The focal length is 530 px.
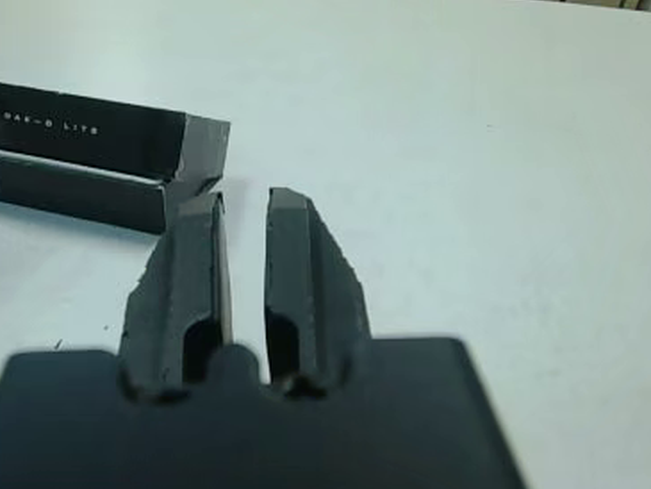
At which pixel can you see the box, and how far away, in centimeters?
[41, 188], 20.4 centimeters

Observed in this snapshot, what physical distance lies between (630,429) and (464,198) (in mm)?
121

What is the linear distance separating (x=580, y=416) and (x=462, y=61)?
337 mm

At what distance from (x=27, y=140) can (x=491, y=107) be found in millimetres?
282

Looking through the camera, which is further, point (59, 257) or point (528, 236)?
point (528, 236)

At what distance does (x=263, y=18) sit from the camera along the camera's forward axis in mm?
490

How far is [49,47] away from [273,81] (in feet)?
0.601

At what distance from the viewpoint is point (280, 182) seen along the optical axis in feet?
0.814

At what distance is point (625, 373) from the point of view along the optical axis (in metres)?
0.183

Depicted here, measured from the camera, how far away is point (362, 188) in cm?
25.4

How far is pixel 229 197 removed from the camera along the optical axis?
234mm

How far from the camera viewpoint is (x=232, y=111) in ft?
1.022

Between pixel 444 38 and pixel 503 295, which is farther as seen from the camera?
pixel 444 38

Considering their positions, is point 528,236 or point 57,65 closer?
point 528,236

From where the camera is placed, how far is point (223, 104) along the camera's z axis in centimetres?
31.8

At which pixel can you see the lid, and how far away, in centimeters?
(61, 125), 20.1 centimeters

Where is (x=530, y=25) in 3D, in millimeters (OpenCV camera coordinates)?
(204, -220, 560)

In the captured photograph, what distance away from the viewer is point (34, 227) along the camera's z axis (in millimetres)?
200

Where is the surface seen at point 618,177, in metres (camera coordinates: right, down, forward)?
(0.150, -0.035, 0.299)
